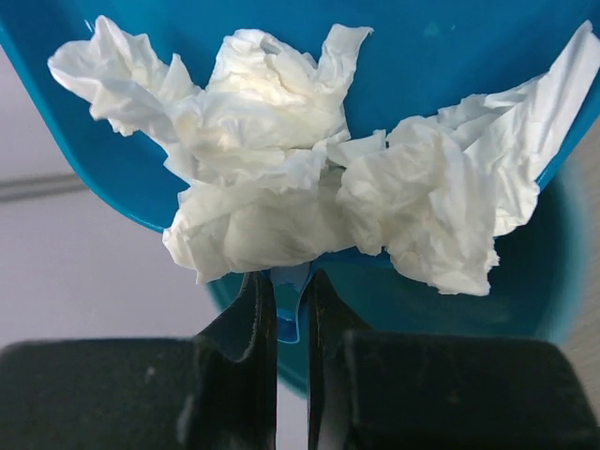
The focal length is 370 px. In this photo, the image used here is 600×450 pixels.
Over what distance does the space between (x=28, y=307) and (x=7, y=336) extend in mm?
43

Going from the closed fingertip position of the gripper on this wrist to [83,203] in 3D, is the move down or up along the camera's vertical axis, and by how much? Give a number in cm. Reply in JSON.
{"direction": "up", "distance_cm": 5.9}

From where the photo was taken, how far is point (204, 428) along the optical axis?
0.031 metres

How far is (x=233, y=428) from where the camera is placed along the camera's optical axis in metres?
0.043

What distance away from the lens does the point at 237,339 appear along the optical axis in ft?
0.243

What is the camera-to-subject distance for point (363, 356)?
3.4 centimetres

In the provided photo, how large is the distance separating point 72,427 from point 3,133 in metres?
0.631

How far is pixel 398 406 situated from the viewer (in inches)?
1.21

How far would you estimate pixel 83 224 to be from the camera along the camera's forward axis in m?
0.617

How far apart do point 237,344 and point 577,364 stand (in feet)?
1.569

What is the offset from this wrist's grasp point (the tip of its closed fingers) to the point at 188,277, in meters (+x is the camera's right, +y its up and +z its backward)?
(-0.202, -0.074, -0.526)

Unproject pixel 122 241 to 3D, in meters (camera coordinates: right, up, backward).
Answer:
(-0.312, -0.025, -0.640)

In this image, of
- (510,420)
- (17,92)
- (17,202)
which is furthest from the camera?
(17,202)

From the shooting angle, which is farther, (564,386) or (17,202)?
(17,202)

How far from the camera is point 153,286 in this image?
0.624 meters

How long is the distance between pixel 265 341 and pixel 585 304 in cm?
44.3

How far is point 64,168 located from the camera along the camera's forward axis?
2.048 feet

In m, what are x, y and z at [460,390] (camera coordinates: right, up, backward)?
(0.014, -0.014, -0.032)

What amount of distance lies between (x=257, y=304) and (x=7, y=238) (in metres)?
0.603

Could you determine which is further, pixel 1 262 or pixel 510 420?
pixel 1 262

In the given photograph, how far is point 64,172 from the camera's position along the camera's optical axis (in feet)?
2.063

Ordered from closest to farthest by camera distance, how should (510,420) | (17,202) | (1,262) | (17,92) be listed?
(510,420) → (17,92) → (1,262) → (17,202)

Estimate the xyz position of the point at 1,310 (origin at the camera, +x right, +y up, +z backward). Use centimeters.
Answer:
(-39.1, -10.9, -47.5)

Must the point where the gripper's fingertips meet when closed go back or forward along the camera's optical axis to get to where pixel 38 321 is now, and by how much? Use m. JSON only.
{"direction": "forward", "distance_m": 0.343}

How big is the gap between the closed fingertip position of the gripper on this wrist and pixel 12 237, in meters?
0.574

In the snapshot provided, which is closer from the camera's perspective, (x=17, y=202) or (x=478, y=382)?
(x=478, y=382)

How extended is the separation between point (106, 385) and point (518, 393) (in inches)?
1.40
